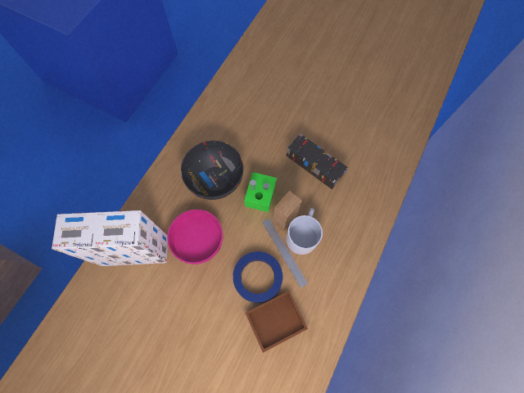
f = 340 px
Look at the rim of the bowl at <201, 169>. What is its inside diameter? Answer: Approx. 0.14 meters
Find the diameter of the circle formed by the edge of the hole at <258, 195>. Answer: Approx. 0.02 meters
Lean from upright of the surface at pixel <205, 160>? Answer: Approx. 48°
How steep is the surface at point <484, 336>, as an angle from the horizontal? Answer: Approx. 90°
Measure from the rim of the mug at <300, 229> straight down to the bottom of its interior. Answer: Approx. 0.06 meters
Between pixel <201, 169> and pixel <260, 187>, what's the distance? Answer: Approx. 0.17 meters
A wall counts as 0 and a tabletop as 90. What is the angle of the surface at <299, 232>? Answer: Approx. 90°
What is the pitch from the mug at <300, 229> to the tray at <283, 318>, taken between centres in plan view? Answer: Approx. 0.20 meters
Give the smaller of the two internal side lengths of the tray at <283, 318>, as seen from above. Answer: Approx. 0.08 meters
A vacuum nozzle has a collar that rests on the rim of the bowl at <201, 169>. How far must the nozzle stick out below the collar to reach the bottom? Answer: Approx. 0.06 meters
